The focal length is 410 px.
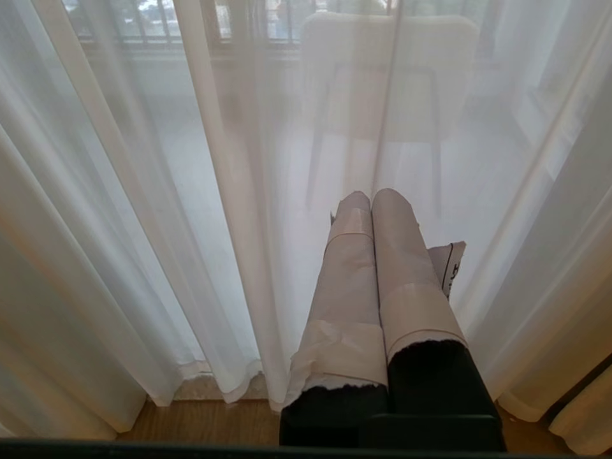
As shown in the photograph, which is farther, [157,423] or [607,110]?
[157,423]

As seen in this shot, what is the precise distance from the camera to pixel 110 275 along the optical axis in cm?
73.8

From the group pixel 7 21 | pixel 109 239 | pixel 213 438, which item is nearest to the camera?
pixel 7 21

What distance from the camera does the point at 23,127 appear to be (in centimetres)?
53.5

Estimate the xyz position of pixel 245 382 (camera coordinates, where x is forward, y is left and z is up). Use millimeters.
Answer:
(1019, 148, -379)

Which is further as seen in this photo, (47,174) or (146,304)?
(146,304)

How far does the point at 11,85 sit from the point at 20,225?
0.189 meters

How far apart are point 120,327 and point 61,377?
0.424 ft

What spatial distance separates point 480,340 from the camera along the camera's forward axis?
0.876 m

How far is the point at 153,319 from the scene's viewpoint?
87.7 centimetres

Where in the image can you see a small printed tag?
(454, 267)

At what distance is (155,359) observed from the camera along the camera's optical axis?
3.046ft

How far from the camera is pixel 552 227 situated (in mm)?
626

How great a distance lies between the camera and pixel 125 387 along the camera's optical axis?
3.076 feet

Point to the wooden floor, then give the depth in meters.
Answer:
(208, 420), 1.025 meters

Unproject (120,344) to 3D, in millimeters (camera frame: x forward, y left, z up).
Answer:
(817, 360, -223)

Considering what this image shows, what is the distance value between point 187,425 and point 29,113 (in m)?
0.795

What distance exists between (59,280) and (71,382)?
0.243 meters

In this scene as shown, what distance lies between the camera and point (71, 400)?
0.820 metres
